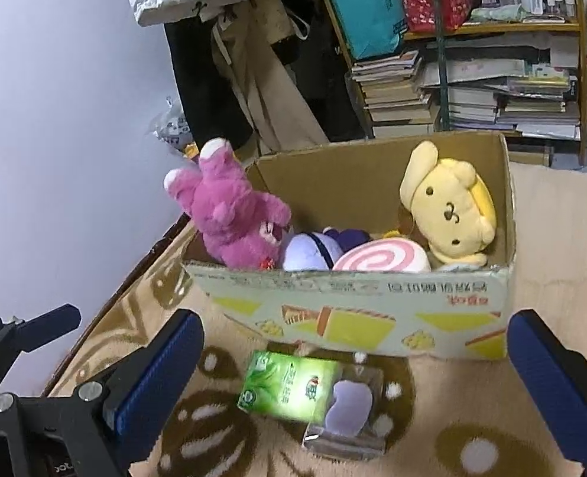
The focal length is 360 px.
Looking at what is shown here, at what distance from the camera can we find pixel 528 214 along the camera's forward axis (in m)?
0.316

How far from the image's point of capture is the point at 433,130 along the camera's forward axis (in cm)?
100.6

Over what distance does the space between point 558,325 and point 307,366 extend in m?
0.205

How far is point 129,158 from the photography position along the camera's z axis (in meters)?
1.165

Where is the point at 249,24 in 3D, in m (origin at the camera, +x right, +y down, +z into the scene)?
(-0.153, -0.627, 0.950)

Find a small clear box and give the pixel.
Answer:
(349,419)

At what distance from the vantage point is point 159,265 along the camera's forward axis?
0.561m

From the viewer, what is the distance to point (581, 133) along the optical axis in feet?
2.460

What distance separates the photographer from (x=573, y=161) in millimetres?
820

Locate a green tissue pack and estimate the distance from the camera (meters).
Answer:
[289,386], 0.270 meters

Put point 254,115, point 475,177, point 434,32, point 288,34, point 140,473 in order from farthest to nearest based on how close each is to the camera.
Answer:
point 254,115 → point 288,34 → point 434,32 → point 140,473 → point 475,177

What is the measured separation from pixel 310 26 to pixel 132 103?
2.149 ft

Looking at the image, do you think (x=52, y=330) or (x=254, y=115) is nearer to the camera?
(x=52, y=330)

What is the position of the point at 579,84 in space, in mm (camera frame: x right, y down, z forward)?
(747, -406, 685)

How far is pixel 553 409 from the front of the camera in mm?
66

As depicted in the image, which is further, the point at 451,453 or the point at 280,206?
the point at 280,206

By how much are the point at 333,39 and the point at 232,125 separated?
1.392 feet

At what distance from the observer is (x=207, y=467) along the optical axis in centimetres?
27.6

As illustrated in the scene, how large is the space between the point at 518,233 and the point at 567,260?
0.061 m

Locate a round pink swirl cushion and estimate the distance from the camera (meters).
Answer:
[384,259], 0.278 meters
